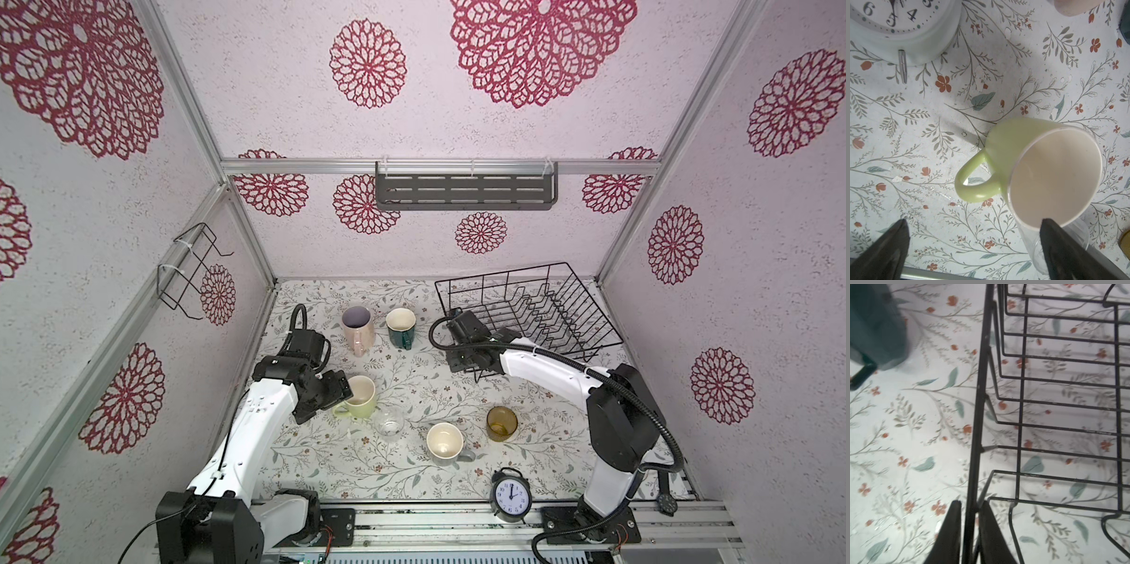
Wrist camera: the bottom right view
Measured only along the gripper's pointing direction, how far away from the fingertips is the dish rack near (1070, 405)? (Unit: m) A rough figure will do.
It's 0.12 m.
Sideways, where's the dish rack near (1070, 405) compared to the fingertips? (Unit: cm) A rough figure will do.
13 cm to the right, more or less.
